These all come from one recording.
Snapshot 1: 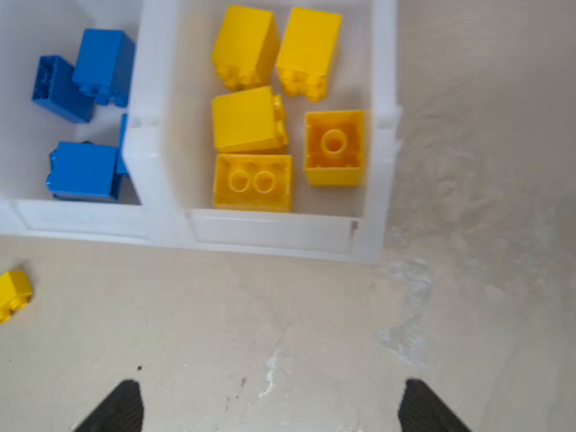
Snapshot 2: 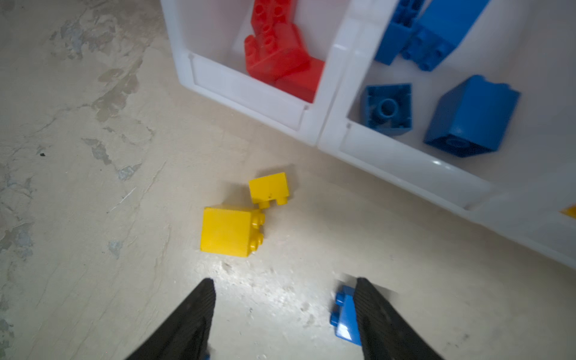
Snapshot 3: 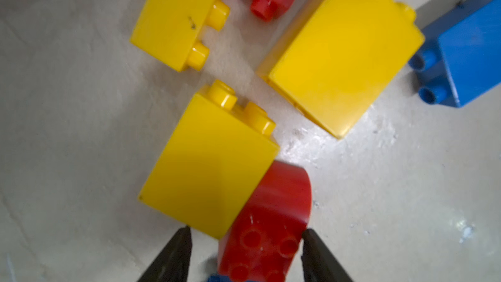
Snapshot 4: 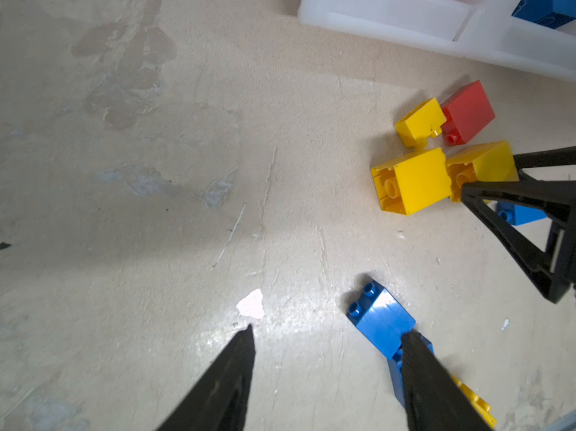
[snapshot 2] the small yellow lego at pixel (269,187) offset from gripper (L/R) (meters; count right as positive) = -0.010
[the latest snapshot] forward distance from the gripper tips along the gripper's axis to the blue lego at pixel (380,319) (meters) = 0.072
